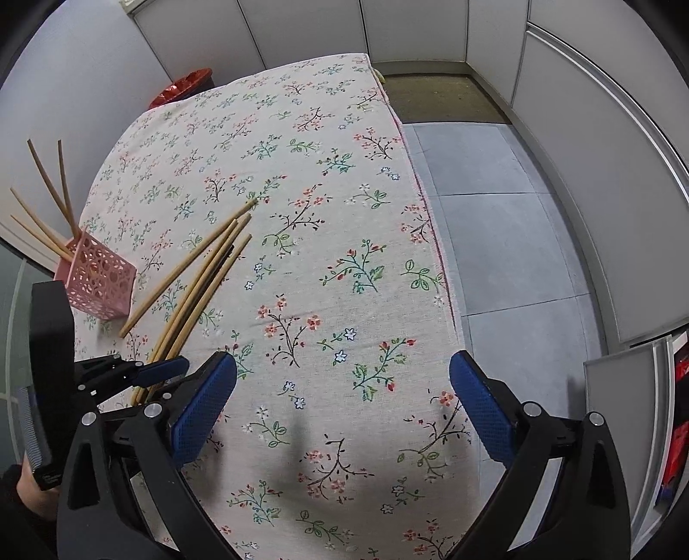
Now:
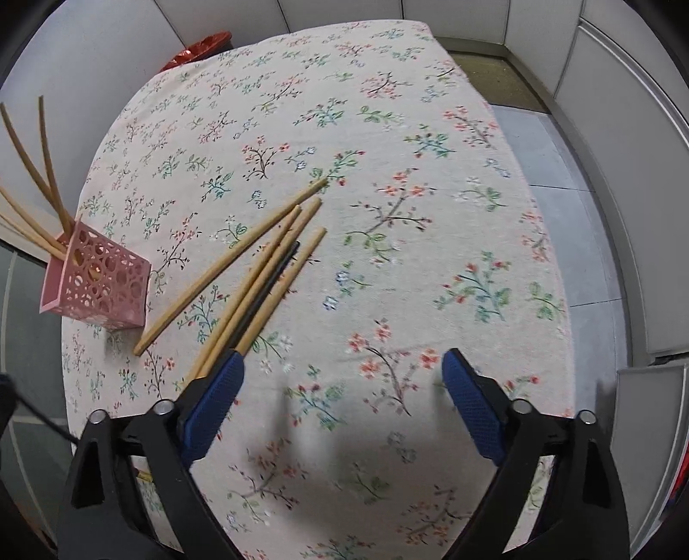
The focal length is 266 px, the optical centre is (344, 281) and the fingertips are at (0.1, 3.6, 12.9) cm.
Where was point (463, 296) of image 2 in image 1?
[342, 274]
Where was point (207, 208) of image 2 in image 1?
[177, 226]
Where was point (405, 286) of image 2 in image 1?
[299, 270]
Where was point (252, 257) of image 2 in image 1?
[204, 258]
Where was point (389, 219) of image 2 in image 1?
[293, 223]
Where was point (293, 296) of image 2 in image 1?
[226, 282]
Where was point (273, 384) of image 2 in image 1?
[209, 345]
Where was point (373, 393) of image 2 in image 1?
[272, 348]
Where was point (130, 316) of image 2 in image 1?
[119, 306]
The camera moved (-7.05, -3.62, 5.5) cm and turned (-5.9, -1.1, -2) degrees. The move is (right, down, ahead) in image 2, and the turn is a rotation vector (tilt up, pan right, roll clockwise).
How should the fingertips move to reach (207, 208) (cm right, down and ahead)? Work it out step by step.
In image 1: (177, 226)
Lens distortion: too large to triangulate
Depth ≈ 21.8 cm
Right of the camera ≈ -12.8 cm
Down from the camera ≈ -6.8 cm
Offset = (right, down, depth) - fingertips = (-12.8, -6.8, 21.8) - (0.1, 3.6, 12.9) = (-12.9, -10.4, 8.9) cm
Would closing now pinch that exact spot? no
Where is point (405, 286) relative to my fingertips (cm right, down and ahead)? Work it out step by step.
In image 1: (299, 270)
Lens distortion: small
Without the rotation = (299, 270) rotated by (5.9, 1.1, 2) degrees = (305, 241)
Shift in x = 305 - 405 = -100 px
Pixels from centre = 305 - 344 = -39 px
Depth = (focal length · move right - pixels from centre · move ahead) / shift = (266 · (-7.05) - (-39) · 5.5) / (-100) = (-1875.3 - (-214.5)) / (-100) = -1660.8 / (-100) = 16.6 cm
Right of the camera = (x - centre x) · depth / focal length = (405 - 344) · 16.6 / 266 = 3.8 cm
Down from the camera = (y - centre y) · depth / focal length = (286 - 281) · 16.6 / 266 = 0.3 cm
Offset = (right, down, depth) - fingertips = (3.8, 0.3, 16.6) - (0.1, 3.6, 12.9) = (3.7, -3.3, 3.7) cm
Would closing now pinch that exact spot? no
